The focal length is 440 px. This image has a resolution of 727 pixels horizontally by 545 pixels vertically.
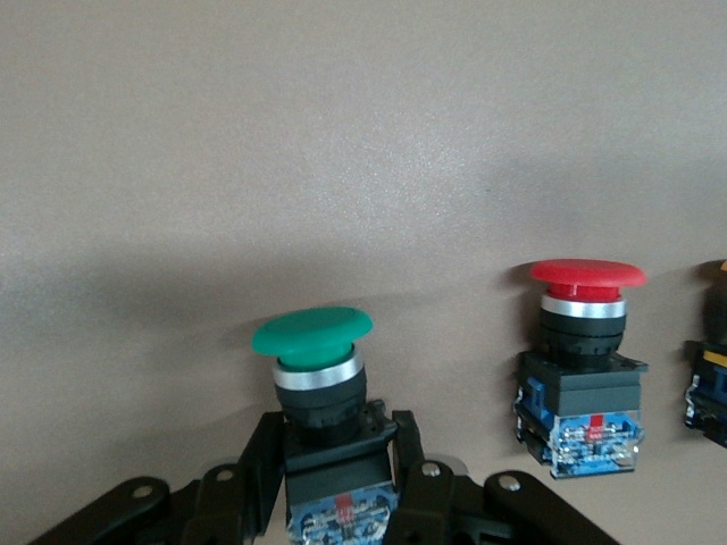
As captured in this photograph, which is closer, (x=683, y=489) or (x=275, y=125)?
(x=275, y=125)

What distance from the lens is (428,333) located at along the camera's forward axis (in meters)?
0.172

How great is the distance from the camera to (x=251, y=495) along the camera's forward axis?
0.118 metres

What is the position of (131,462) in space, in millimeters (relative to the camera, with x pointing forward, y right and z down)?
(160, -87, 69)

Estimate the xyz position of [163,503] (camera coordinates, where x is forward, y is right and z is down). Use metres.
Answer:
(0.106, -0.050, 0.056)

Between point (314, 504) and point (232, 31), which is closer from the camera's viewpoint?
point (314, 504)

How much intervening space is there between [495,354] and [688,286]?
0.091m

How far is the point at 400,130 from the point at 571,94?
71mm

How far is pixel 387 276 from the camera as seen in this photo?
0.549 ft

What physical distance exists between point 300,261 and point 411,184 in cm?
5.1

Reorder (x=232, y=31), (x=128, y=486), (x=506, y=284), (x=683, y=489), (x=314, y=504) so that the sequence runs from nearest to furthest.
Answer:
(x=128, y=486)
(x=314, y=504)
(x=232, y=31)
(x=506, y=284)
(x=683, y=489)

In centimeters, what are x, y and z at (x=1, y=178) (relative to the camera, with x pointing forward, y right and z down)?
(14.6, -12.2, -3.2)

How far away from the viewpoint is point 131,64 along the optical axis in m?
0.148

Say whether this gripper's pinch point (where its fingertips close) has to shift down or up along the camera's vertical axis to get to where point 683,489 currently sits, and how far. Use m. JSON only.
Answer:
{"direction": "down", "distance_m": 0.037}

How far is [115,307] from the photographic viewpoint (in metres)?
0.155

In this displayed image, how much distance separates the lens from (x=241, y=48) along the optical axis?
6.00 inches

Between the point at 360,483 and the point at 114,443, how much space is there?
9.4cm

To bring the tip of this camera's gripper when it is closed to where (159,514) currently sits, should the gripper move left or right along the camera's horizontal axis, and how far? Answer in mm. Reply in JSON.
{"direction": "left", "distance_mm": 39}

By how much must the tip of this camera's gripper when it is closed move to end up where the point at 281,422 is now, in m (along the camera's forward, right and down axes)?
(-0.010, -0.019, -0.008)

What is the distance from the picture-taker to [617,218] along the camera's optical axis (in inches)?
7.04

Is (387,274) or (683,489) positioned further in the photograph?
(683,489)

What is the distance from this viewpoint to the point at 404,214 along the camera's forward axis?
0.166m

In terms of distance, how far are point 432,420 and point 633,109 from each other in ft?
0.489

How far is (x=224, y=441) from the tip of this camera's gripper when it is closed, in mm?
43

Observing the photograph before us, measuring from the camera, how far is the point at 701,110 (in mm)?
180

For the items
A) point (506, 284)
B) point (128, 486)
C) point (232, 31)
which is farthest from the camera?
point (506, 284)

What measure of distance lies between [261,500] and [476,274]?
108mm
